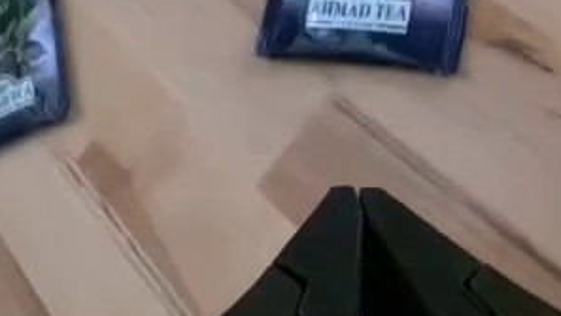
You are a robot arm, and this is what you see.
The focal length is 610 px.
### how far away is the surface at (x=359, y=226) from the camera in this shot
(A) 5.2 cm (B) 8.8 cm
B

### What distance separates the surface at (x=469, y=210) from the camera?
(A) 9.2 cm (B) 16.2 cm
B

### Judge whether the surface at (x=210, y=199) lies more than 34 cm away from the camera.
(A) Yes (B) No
B

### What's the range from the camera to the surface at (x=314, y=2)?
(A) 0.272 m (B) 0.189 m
B

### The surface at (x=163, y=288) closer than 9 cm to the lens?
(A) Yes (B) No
B

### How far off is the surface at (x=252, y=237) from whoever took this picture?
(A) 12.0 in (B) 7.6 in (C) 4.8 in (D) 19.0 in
B

